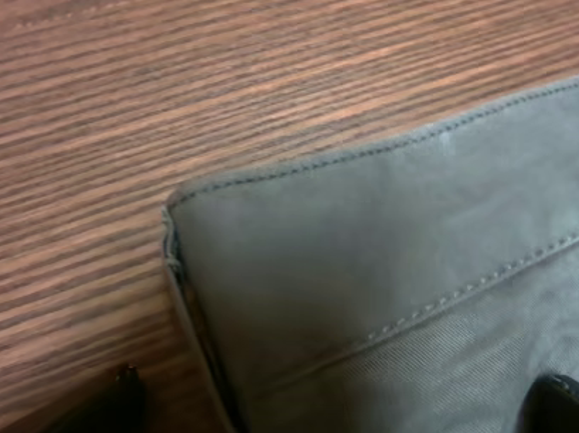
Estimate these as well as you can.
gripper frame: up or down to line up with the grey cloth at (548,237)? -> up
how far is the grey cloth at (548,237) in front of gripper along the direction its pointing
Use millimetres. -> 23
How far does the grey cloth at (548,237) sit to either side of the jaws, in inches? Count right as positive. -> 1.9
